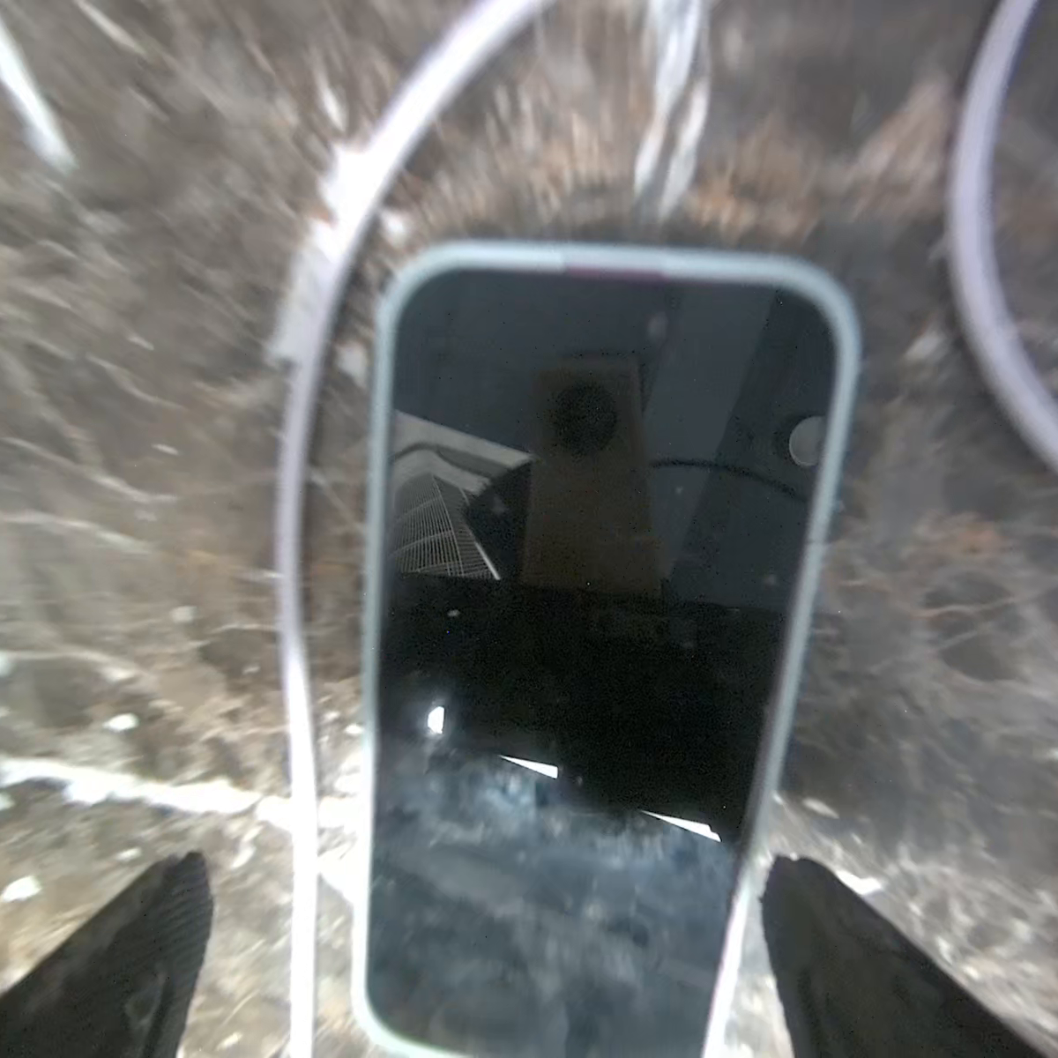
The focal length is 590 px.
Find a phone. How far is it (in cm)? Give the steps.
Pixel: (613, 394)
Edges: (364, 641), (799, 664)
Span in pixels = sqrt((799 - 364)**2 + (664 - 641)**2) = 436 px
Physical span ~ 8.3 cm
Depth = focal length * physical span / span in pixels = 590 * 8.3 / 436 = 11.2 cm
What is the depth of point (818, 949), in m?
0.08
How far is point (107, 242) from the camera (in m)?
0.12
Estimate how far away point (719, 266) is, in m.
0.10
